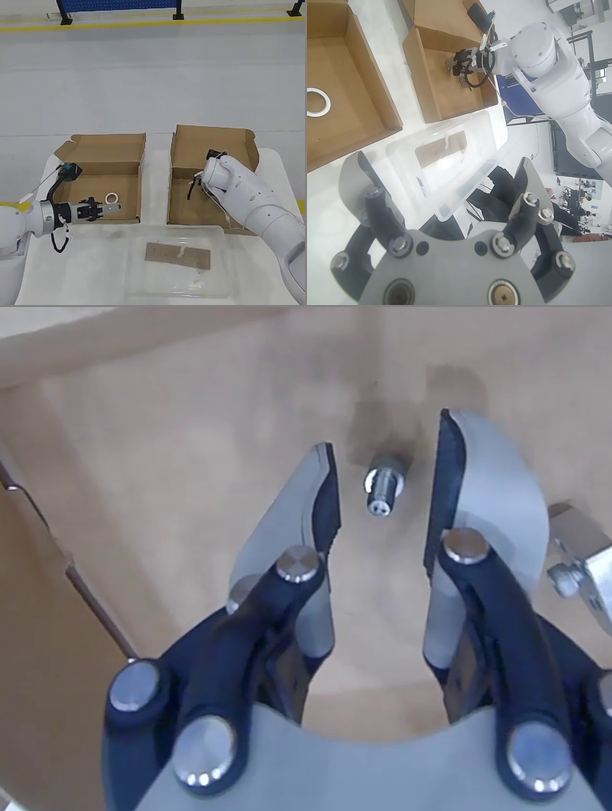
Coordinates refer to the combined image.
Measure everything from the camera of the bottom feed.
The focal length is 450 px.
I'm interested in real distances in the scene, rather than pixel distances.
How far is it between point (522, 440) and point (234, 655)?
0.318 feet

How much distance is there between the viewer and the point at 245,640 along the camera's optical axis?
77mm

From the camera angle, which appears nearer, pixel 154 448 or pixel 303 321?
pixel 303 321

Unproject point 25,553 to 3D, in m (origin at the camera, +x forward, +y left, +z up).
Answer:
(0.175, 0.099, 0.002)

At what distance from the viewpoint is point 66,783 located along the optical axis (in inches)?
7.52

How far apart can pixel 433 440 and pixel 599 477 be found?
0.163ft

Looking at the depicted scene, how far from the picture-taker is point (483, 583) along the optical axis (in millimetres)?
81

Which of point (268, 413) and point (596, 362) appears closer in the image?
point (596, 362)

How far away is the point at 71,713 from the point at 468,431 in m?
0.18

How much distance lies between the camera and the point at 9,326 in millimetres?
62

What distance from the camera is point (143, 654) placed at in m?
0.22

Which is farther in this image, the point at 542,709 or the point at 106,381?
the point at 106,381

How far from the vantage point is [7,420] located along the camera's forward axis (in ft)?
0.51

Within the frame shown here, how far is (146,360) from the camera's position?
13.0 centimetres

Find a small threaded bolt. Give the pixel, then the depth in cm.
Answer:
(383, 491), 12.9 cm

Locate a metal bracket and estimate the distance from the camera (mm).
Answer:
(611, 582), 118 mm

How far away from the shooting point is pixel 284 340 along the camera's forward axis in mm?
116

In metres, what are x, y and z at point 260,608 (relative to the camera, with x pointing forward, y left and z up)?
(0.083, 0.007, -0.008)

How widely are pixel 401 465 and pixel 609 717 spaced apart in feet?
0.27
